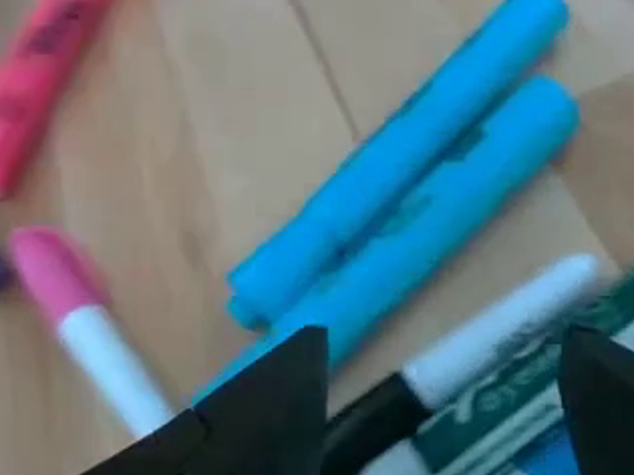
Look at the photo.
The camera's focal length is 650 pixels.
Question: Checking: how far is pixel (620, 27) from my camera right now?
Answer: 182 millimetres.

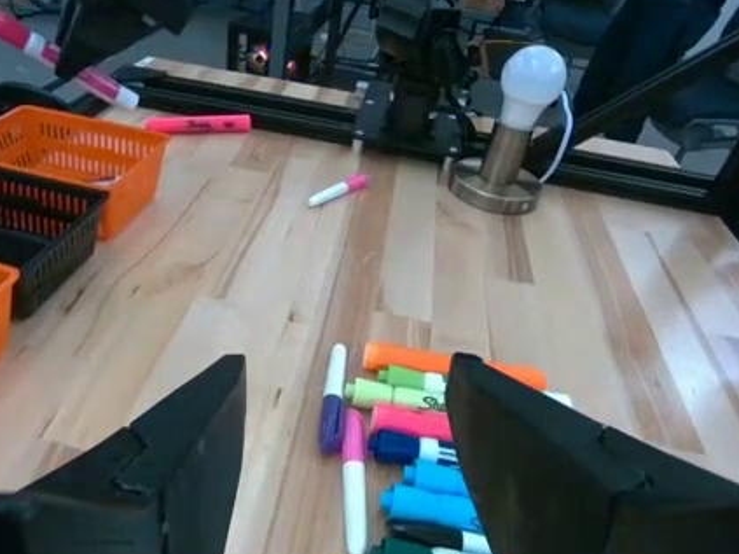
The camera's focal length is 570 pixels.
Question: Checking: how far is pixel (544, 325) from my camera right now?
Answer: 462 millimetres.

